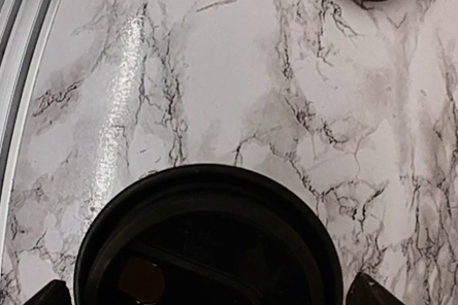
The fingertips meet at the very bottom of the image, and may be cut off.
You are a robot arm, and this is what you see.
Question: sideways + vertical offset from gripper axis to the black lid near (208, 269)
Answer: left by 0.0 centimetres, up by 1.3 centimetres

